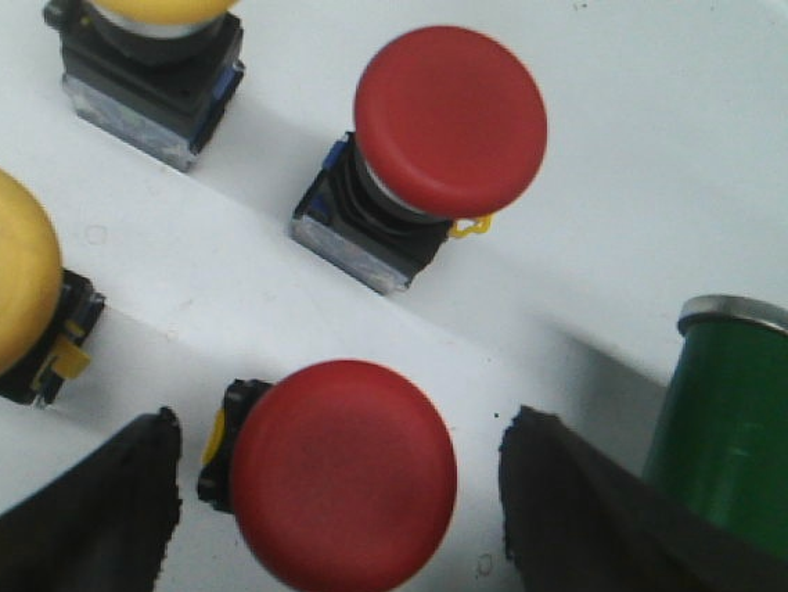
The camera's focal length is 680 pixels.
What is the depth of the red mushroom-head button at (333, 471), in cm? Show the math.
Actual size ~ 3.8 cm
Endpoints: (295, 590), (368, 363)
Apparent size = sqrt((368 - 295)**2 + (590 - 363)**2) = 238 px
Depth = focal length * actual size / apparent size = 680 * 3.8 / 238 = 10.9 cm
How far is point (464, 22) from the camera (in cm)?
22.3
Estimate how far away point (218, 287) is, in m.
0.19
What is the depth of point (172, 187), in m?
0.19
